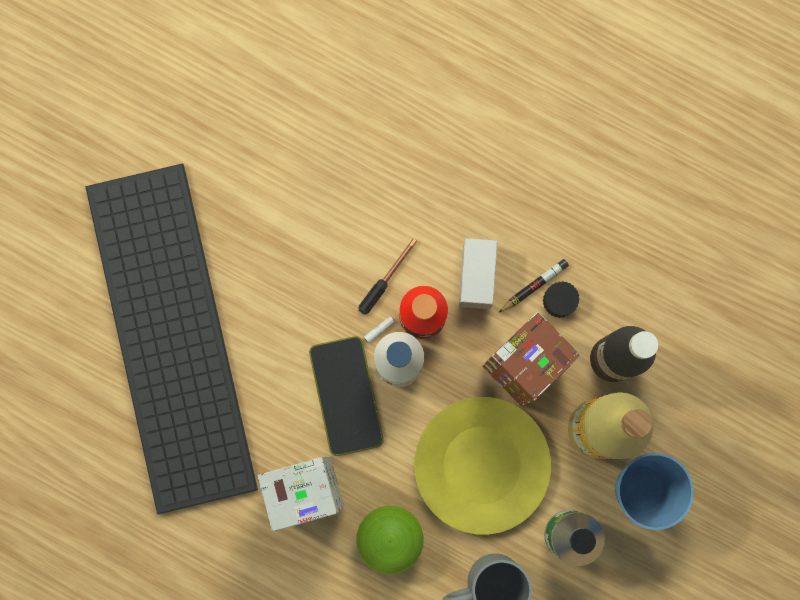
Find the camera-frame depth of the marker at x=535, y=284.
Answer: 1.79 metres
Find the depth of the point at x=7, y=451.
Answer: 1.78 metres
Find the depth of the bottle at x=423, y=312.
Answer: 1.68 metres
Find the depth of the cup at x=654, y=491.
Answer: 1.77 metres
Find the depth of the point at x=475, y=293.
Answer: 1.74 metres
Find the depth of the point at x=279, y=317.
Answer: 1.80 metres
